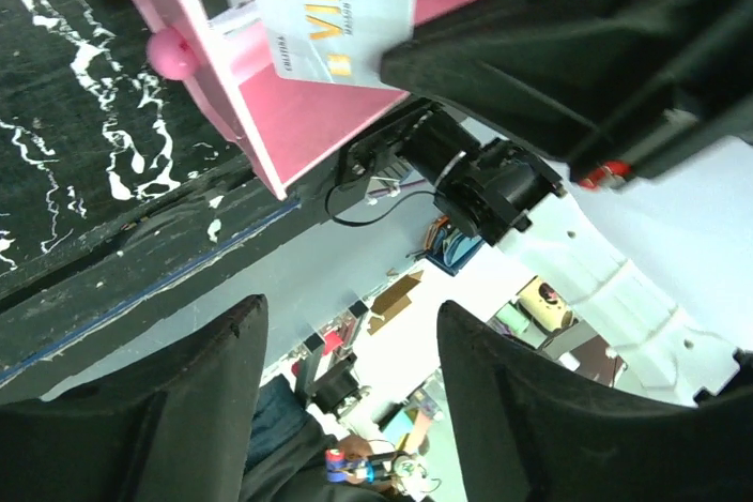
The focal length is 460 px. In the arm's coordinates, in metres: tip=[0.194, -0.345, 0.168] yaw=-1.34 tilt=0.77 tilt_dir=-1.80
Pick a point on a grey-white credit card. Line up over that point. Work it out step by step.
Grey-white credit card: at (336, 26)
Going straight down, the gripper lands at: (109, 29)
Offset right in the image ≈ 0.059 m
Offset up in the image ≈ 0.023 m
Image right, in the arm's axes = (cos(yaw), sin(yaw)) = (cos(-1.34), sin(-1.34)) = (0.229, -0.973)
Image up, in the arm's axes = (-sin(yaw), cos(yaw)) = (0.973, 0.229)
Move = offset right × image right + offset up × image up = 0.059 × (0.229, -0.973) + 0.023 × (0.973, 0.229) = (0.036, -0.052) m
Target = tip + move = (0.194, -0.345) + (0.036, -0.052) = (0.230, -0.397) m
Distance to move = √(0.036² + (-0.052)²) = 0.063 m
Already lined up (within 0.02 m)? 0.063 ≥ 0.02, so no
